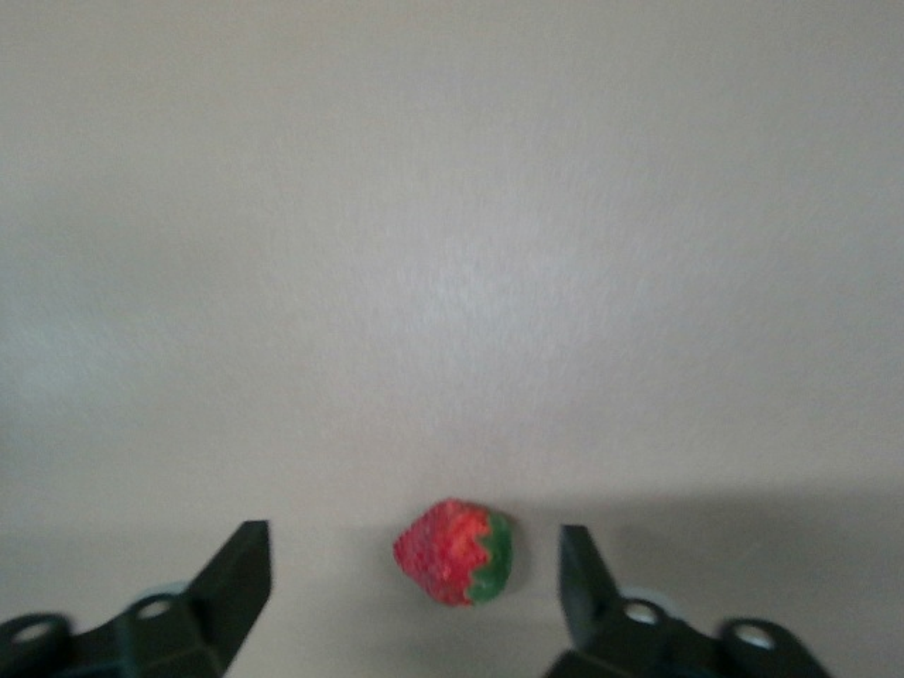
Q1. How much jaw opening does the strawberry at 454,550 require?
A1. It measures about 3.5 centimeters.

